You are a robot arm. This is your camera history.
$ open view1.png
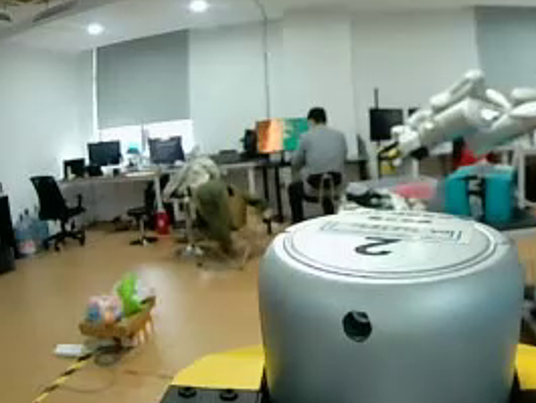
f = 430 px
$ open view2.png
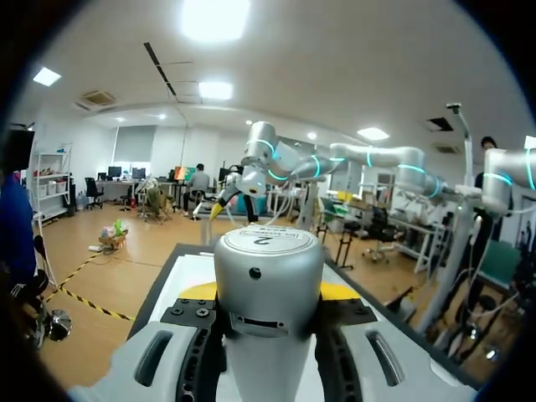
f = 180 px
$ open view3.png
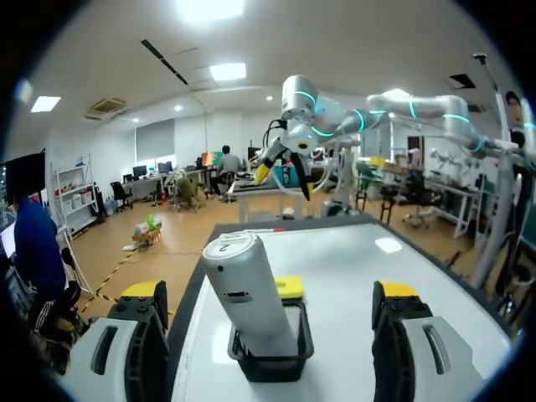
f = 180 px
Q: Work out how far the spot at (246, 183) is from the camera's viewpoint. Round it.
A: around 1.6 m
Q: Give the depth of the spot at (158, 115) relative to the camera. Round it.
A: around 3.6 m
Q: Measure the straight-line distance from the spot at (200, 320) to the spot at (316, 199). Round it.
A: around 3.8 m
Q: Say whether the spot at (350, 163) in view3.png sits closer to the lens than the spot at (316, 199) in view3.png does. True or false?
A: true
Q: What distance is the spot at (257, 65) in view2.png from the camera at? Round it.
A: around 1.8 m
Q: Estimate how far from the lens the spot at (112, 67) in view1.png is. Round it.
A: around 5.3 m
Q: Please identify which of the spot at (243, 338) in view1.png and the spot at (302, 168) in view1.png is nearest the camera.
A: the spot at (243, 338) in view1.png
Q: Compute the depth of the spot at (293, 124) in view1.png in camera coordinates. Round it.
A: around 4.5 m
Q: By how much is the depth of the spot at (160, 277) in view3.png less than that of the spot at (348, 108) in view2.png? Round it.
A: 1.4 m
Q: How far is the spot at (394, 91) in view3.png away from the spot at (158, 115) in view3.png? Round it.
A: around 5.9 m
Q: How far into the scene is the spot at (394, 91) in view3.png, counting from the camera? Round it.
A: around 2.6 m
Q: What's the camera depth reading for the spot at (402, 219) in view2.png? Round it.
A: around 2.7 m
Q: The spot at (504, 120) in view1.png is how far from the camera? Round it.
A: around 1.3 m
